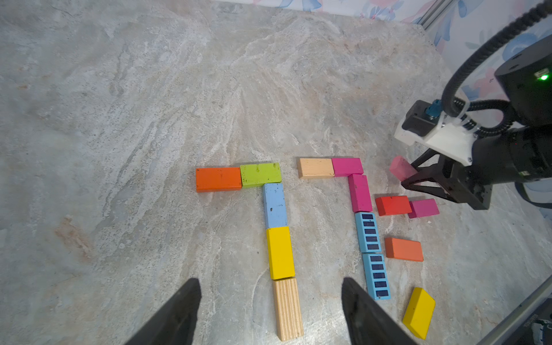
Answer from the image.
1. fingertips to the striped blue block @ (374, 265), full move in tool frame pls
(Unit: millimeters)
155mm right, 156mm down and 140mm forward
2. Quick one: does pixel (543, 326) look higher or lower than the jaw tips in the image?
Lower
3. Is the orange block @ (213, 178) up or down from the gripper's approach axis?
Down
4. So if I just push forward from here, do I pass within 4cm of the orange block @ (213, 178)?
No
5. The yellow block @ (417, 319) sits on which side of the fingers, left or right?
Right
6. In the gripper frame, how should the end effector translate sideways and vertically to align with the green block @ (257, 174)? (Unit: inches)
0.8in left and 1.5in down
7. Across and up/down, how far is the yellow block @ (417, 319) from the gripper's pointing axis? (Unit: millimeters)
211mm right and 213mm down
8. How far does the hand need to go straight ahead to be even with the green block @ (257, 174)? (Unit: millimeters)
193mm
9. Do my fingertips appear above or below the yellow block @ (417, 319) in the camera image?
Above
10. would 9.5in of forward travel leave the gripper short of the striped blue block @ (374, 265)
No
